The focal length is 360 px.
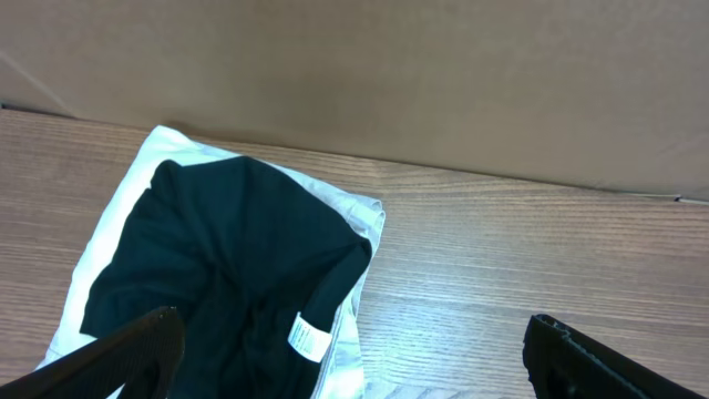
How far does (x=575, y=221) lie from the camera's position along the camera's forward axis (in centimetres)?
45.8

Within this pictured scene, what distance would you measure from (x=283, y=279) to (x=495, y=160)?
0.288m

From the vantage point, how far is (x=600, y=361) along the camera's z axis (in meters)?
0.068

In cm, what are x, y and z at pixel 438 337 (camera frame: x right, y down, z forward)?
(9.0, 15.0, 39.3)

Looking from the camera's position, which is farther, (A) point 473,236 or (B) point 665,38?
(A) point 473,236

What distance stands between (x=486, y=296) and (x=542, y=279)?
7.4 cm

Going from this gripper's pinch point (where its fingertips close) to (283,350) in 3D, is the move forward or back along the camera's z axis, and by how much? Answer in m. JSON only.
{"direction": "forward", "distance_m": 0.193}

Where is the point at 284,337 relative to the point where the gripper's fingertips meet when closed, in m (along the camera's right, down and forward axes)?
(-0.057, 0.077, 0.194)

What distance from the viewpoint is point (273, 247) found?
306 mm

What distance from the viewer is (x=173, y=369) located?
0.299 ft

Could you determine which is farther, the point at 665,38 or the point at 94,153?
the point at 94,153

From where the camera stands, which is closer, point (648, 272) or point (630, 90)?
point (630, 90)

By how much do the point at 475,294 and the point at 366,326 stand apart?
0.433ft

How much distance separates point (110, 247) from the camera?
34.0cm

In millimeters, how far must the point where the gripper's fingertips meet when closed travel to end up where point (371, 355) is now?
314

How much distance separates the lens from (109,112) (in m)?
0.416

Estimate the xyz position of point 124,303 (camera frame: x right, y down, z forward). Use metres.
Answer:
(-0.190, 0.084, 0.293)

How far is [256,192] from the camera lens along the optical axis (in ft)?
1.016

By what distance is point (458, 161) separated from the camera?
445mm

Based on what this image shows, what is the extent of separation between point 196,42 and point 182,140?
0.119 meters

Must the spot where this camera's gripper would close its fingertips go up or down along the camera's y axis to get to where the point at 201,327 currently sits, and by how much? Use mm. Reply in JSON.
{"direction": "down", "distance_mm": 66}

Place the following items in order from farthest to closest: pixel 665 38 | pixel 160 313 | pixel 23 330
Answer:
pixel 23 330 > pixel 665 38 > pixel 160 313

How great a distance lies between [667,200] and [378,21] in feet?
1.575

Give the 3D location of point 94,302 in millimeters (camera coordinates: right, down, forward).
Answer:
(-218, 85, 298)

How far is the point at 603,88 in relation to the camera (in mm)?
301

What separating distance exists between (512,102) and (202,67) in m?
0.285

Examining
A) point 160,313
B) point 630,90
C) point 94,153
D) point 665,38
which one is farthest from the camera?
point 94,153
